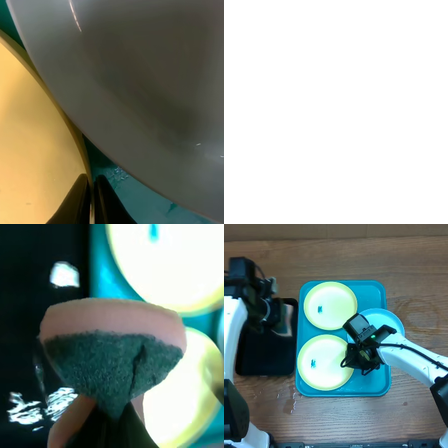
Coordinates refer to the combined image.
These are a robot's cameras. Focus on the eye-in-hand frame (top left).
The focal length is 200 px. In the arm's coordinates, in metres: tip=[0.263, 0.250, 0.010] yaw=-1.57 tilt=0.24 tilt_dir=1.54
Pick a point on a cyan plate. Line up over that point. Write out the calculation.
Cyan plate: pixel (173, 87)
Spot straight below the gripper: (98, 164)
Error right in the picture ≈ 0.031 m
Error up in the picture ≈ 0.046 m
Picture right, in the arm's axes = (cos(yaw), sin(yaw)) = (cos(-1.57), sin(-1.57)) = (0.001, -1.000)
Picture up, in the arm's axes = (-sin(yaw), cos(yaw)) = (1.000, 0.001)
Move = error right · picture right + error up · picture up = 0.031 · (0.001, -1.000) + 0.046 · (1.000, 0.001) = (0.046, -0.031) m
Target = tip + move = (0.263, 0.250) + (0.046, -0.031) = (0.309, 0.219) m
Length of the move = √(0.046² + (-0.031)²) = 0.055 m
Already lined up (within 0.02 m)? 0.055 ≥ 0.02, so no
